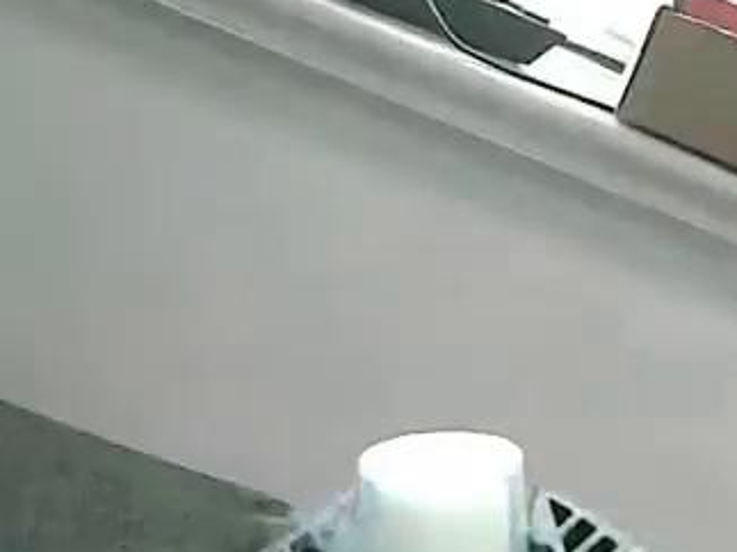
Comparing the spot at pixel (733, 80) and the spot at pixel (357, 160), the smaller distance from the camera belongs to the spot at pixel (733, 80).
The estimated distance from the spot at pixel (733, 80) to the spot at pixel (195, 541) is 32.9 cm.
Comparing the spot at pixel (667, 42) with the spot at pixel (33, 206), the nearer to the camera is the spot at pixel (667, 42).
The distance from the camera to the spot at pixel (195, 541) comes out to 51.3 cm.
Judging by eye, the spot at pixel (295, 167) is 49.3 cm from the camera.
